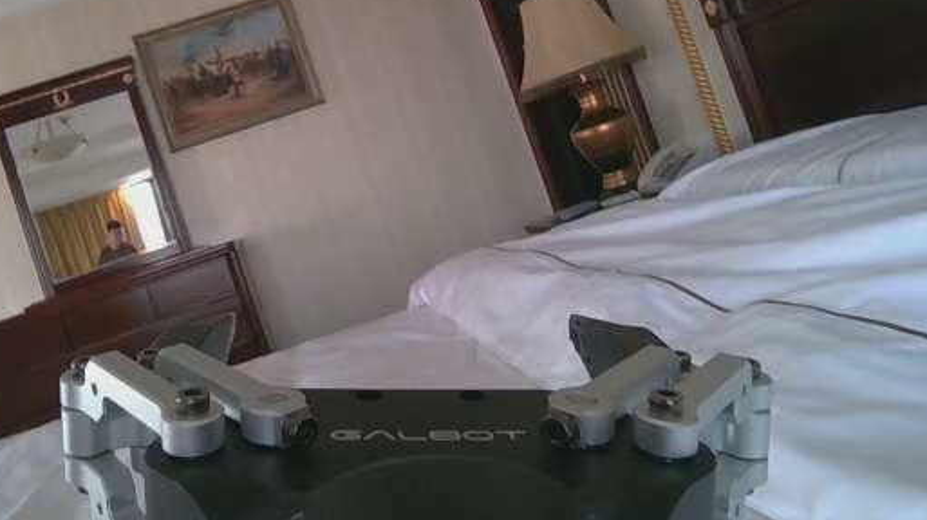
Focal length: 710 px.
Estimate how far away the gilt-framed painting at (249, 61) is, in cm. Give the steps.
Real size ≈ 79.3 cm
Edge pixels: (154, 94), (305, 43)
Size in pixels = √((305 − 154)² + (94 − 43)²) = 159 px
Distance = focal length × real size ÷ size in pixels = 710 × 79.3 ÷ 159 = 354.1 cm
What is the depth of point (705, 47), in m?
2.099
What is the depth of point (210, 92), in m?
3.545
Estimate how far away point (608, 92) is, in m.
2.431
